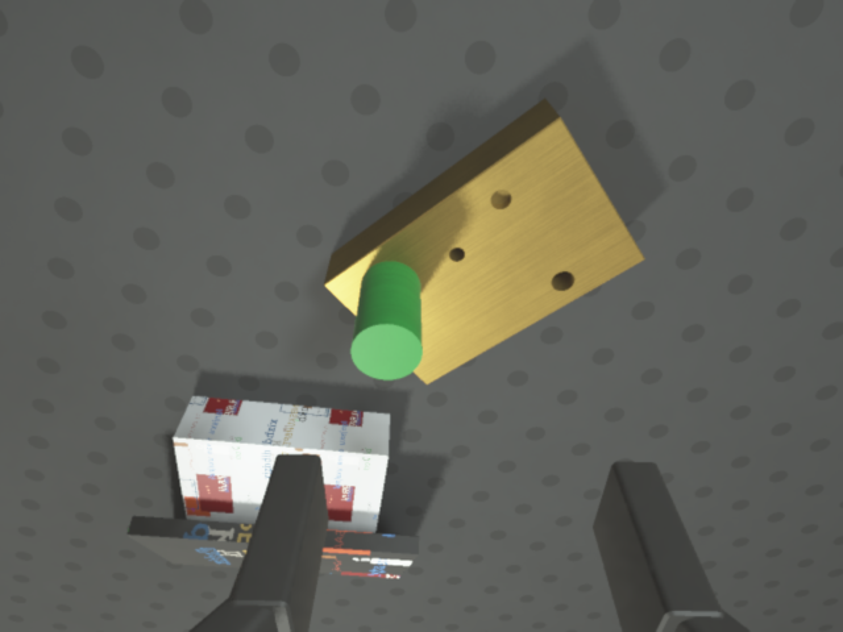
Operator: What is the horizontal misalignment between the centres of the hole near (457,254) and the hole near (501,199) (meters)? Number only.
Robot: 0.027
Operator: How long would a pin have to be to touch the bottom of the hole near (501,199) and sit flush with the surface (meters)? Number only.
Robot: 0.005
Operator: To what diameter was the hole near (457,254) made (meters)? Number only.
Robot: 0.006
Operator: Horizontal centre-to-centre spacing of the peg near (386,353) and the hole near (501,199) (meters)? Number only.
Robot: 0.055
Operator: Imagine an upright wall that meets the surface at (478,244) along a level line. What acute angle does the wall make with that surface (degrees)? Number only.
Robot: 90
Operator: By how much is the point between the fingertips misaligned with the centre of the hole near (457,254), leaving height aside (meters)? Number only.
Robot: 0.006
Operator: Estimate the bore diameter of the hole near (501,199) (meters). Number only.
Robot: 0.008
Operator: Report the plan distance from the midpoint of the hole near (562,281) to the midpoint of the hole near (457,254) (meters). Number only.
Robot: 0.044
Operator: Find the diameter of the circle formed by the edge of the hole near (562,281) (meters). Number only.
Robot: 0.009
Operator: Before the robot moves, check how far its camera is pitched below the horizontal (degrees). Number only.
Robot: 55
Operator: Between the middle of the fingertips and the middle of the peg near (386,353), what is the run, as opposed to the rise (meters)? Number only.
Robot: 0.024
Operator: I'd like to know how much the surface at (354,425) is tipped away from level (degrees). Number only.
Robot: 90
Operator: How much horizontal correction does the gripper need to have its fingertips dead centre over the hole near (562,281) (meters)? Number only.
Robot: 0.050
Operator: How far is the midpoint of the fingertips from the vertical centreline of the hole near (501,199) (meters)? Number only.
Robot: 0.031
